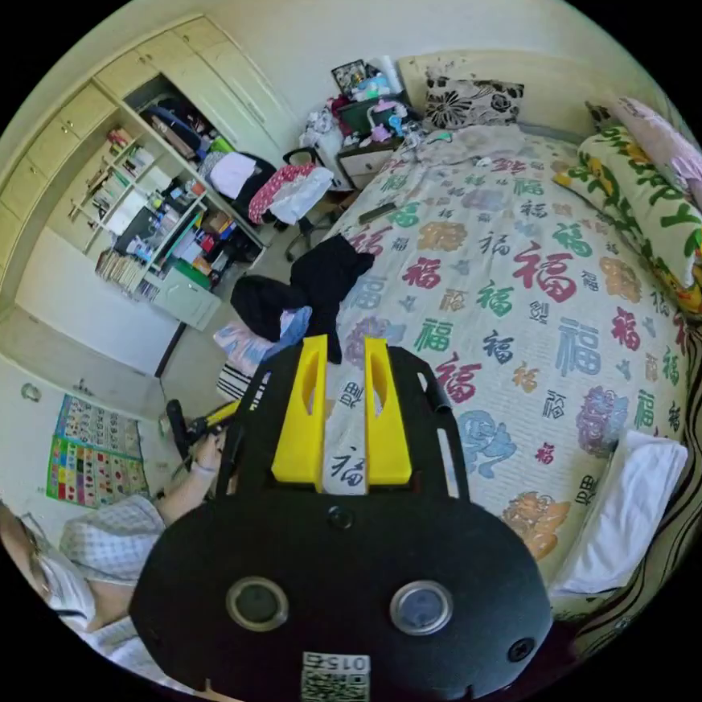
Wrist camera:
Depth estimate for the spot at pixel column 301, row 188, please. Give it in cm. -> 139.6 cm.
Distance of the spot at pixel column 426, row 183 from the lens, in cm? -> 100.7 cm.
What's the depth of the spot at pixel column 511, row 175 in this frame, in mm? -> 782 mm.
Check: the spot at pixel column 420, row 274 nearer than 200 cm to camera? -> Yep.
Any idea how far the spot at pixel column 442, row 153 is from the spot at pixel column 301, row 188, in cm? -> 101.8 cm.
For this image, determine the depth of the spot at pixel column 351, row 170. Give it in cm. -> 171.0 cm.
